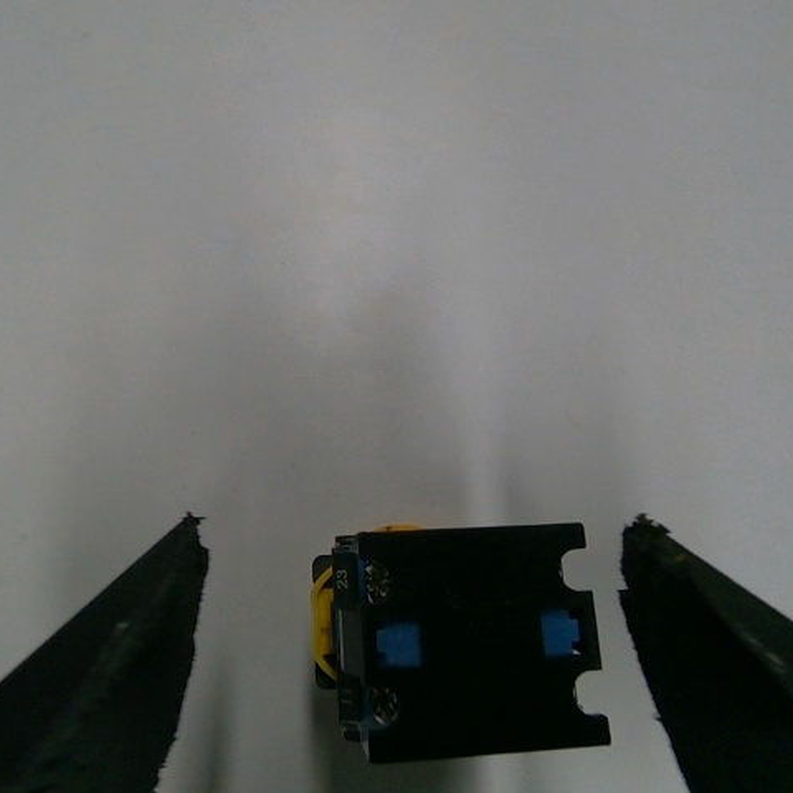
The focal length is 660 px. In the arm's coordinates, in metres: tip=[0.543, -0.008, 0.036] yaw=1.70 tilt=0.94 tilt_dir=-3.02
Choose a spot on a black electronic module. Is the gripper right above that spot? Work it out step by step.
Black electronic module: pixel (466, 638)
Going straight down, the gripper lands at: (403, 545)
Offset right in the picture ~ 0.007 m
Offset up in the picture ~ -0.014 m
Picture right, in the arm's axes = (cos(yaw), sin(yaw)) = (cos(1.70), sin(1.70)) = (-0.129, 0.992)
Picture up, in the arm's axes = (-sin(yaw), cos(yaw)) = (-0.992, -0.129)
Move = offset right * picture right + offset up * picture up = 0.007 * (-0.129, 0.992) + (-0.014) * (-0.992, -0.129) = (0.013, 0.009) m
New position = tip + move = (0.543, -0.008) + (0.013, 0.009) = (0.556, 0.001) m
Distance to move = sqrt(0.013**2 + 0.009**2) = 0.016 m
Lined up (within 0.02 m)? 0.016 < 0.02, so yes
